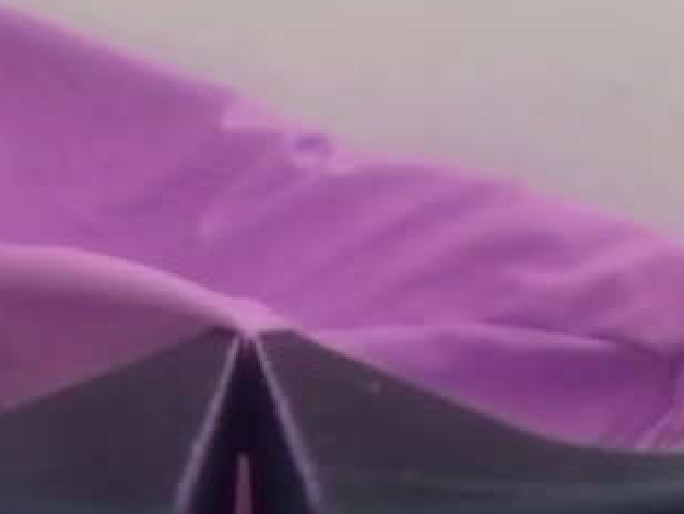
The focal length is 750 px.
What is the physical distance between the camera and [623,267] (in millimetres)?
203

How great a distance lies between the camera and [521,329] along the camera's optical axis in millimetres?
208

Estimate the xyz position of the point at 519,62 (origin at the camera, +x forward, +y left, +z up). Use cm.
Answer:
(23.0, -5.7, 6.0)

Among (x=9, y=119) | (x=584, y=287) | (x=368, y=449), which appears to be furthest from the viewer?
(x=9, y=119)

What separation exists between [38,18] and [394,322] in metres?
0.187

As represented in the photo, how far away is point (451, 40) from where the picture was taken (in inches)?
9.26

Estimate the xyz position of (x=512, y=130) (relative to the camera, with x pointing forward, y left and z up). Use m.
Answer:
(0.229, -0.054, 0.038)

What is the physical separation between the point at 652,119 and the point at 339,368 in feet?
0.577

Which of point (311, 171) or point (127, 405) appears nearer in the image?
point (127, 405)

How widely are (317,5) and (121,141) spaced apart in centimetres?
8.5

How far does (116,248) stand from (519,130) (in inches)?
5.53

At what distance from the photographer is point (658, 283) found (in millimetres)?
200

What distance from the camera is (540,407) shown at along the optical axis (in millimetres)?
213

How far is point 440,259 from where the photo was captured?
215 millimetres

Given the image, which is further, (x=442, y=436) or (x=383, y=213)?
(x=383, y=213)

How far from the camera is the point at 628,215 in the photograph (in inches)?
8.65

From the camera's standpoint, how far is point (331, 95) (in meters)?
0.245

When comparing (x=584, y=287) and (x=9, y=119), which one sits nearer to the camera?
(x=584, y=287)

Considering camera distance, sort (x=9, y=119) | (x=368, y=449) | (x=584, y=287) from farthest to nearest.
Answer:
(x=9, y=119) > (x=584, y=287) > (x=368, y=449)

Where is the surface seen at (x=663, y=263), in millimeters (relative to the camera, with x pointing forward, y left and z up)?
(202, -92, -4)

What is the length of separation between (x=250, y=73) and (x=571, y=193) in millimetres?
115

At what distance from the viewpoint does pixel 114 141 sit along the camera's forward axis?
0.259 meters

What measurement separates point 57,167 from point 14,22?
0.069 meters
